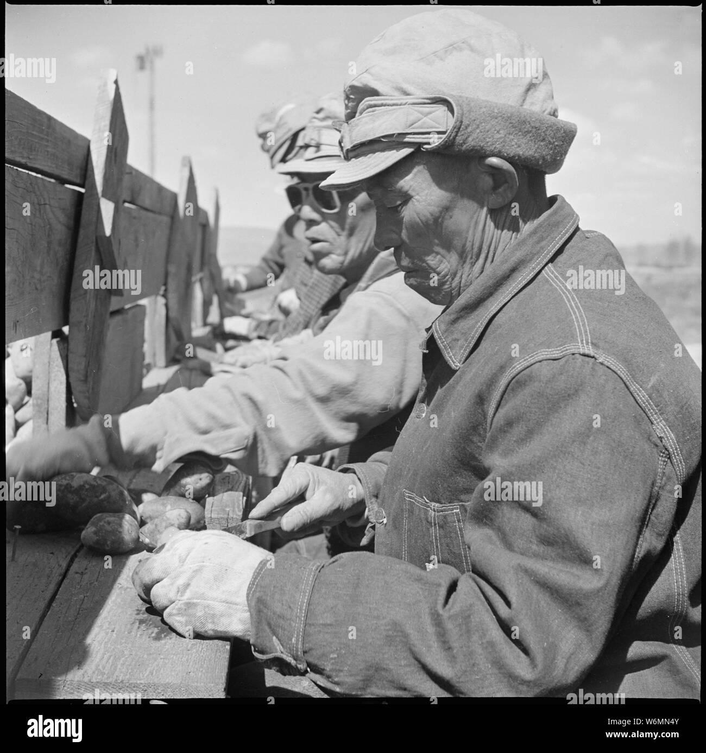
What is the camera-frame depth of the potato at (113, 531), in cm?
205.3
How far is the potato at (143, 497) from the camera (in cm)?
256.8
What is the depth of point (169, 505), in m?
2.289
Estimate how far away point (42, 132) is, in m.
2.277
